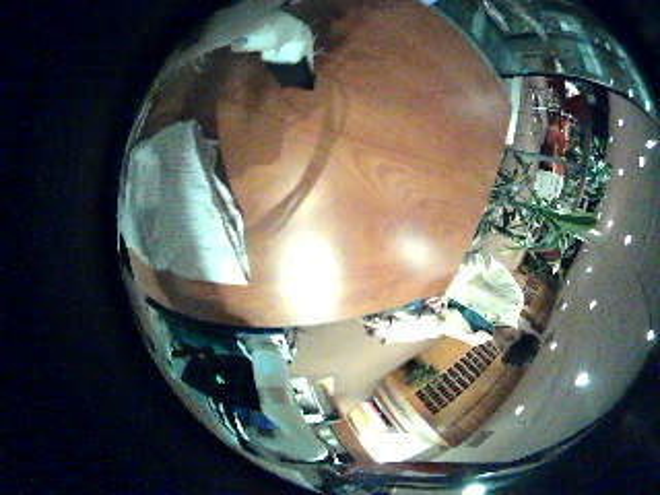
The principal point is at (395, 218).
Say how much deeper the point at (454, 312) sits than the point at (326, 155).
Answer:
Around 61.3cm
Tell me how far into the scene the point at (392, 221) sits, measured from the camera.
Answer:
Around 24.3cm
closest to cam between the point at (347, 97) and the point at (281, 262)?
Answer:
The point at (347, 97)
i need the depth for the point at (405, 201)
Answer:
Around 24.1cm
what is distance of the point at (267, 271) to the camera
Answer:
Around 16.1cm
Tell me the distance between the point at (326, 155) and the point at (405, 201).
Answer:
Around 13.1cm
